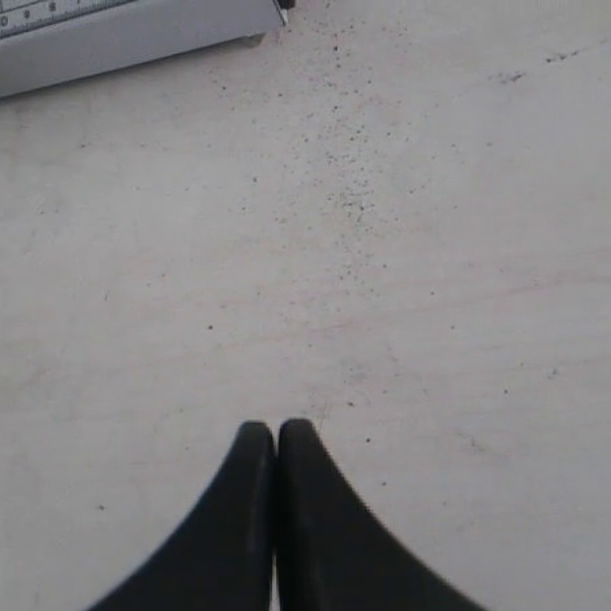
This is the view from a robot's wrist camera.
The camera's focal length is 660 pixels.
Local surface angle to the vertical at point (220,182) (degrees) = 90
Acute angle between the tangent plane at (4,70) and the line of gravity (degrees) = 0
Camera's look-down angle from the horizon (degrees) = 75
